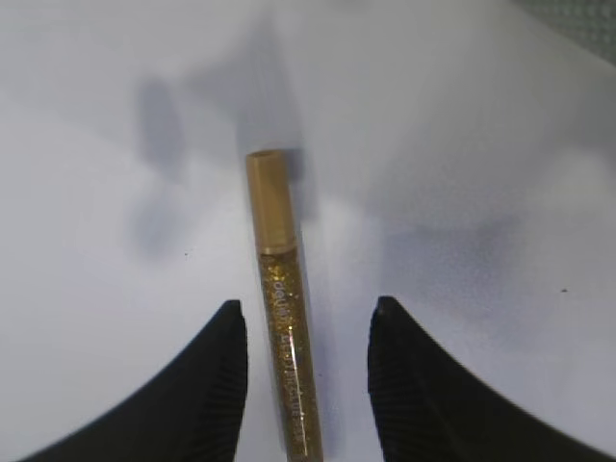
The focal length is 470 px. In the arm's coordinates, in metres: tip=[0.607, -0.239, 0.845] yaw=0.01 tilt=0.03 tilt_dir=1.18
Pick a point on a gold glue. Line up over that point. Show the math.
Gold glue: pixel (284, 319)
Where the gripper would land: (301, 242)
Offset right in the image ≈ -0.005 m
Offset up in the image ≈ -0.025 m
Image right, in the arm's axes = (cos(yaw), sin(yaw)) = (cos(0.01), sin(0.01)) = (1.000, 0.010)
Image up, in the arm's axes = (-sin(yaw), cos(yaw)) = (-0.010, 1.000)
Move = offset right × image right + offset up × image up = -0.005 × (1.000, 0.010) + (-0.025) × (-0.010, 1.000) = (-0.005, -0.025) m
New position = tip + move = (0.607, -0.239) + (-0.005, -0.025) = (0.602, -0.264) m
Distance to move = √((-0.005)² + (-0.025)²) = 0.025 m
Already lined up (within 0.02 m)? 0.025 ≥ 0.02, so no
